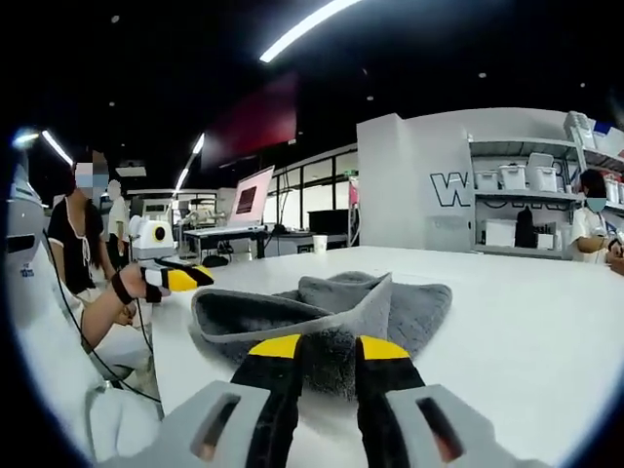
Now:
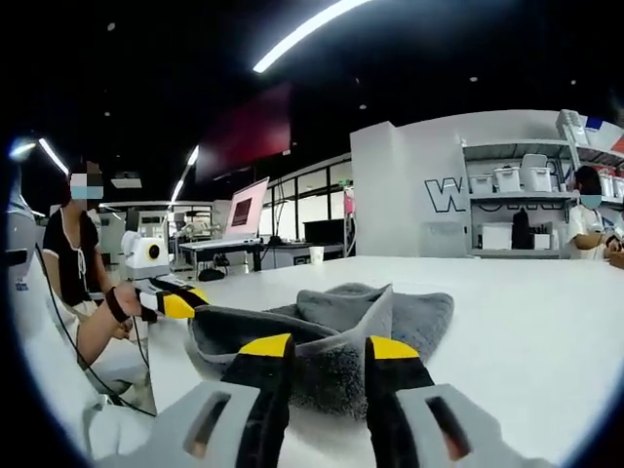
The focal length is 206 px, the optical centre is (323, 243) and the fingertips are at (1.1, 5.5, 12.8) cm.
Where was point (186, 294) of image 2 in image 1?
[191, 270]
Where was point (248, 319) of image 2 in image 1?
[251, 301]
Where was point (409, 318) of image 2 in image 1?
[408, 308]
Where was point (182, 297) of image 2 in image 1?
[187, 272]
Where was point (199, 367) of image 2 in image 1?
[200, 347]
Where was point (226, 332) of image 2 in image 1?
[229, 314]
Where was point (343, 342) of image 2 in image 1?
[339, 323]
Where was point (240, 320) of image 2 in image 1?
[243, 302]
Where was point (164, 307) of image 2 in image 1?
[168, 283]
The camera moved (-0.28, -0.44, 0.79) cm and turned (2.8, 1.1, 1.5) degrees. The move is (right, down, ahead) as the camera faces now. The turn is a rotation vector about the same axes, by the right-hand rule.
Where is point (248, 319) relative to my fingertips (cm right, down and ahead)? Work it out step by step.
Same point in image 1: (251, 301)
Lens distortion: small
Without the rotation = (251, 301) rotated by (-2.8, -1.1, -1.5) degrees = (247, 314)
Shift in y = 314 - 319 = -5 px, too small to triangulate
Depth by eye ~ 18.8 cm
Right of the camera ~ -7.6 cm
Down from the camera ~ 7.6 cm
From the fingertips = (right, down, depth) - fingertips = (-7.6, 7.6, 18.8) - (1.1, 5.5, 12.8) = (-8.7, 2.1, 6.0) cm
If I closed now, would that point be between the fingertips? no
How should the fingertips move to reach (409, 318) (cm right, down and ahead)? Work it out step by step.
Same point in image 1: (408, 308)
Lens distortion: too large to triangulate
Depth by eye ~ 25.8 cm
Right of the camera ~ 12.1 cm
Down from the camera ~ 10.5 cm
From the fingertips = (right, down, depth) - fingertips = (12.1, 10.5, 25.8) - (1.1, 5.5, 12.8) = (11.0, 5.0, 13.0) cm
If I closed now, would that point be between the fingertips? no
